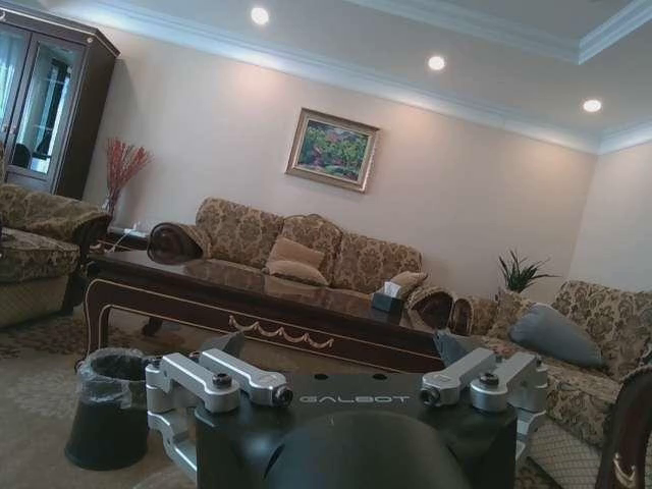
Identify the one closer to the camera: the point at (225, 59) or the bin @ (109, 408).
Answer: The bin @ (109, 408).
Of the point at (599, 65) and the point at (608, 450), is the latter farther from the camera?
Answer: No.
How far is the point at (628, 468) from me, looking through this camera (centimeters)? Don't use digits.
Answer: One hundred thirty-four centimetres.
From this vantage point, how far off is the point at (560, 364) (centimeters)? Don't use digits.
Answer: Two hundred eleven centimetres.
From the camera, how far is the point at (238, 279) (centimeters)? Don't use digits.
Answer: One hundred ninety-eight centimetres.
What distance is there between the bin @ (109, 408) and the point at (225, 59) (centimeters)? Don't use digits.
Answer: Three hundred fifty-seven centimetres.
